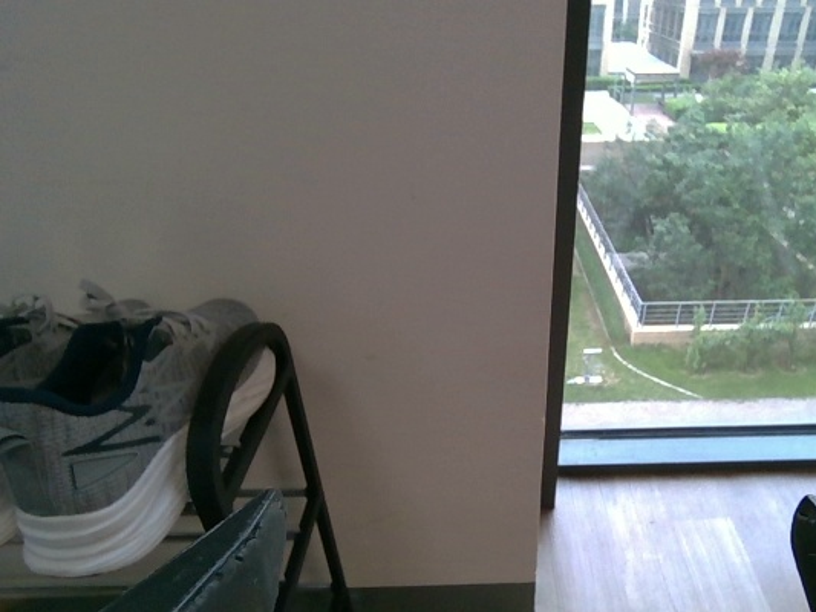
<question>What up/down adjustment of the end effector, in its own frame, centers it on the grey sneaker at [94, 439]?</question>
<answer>0.128 meters down.</answer>
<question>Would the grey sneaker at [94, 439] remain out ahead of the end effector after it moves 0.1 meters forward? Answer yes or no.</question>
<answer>Yes.</answer>
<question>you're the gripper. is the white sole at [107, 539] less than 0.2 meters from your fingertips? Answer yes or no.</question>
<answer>No.</answer>
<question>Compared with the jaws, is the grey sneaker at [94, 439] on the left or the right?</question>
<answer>Left.</answer>
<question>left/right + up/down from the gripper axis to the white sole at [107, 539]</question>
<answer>0.228 meters left, then 0.186 meters down.</answer>
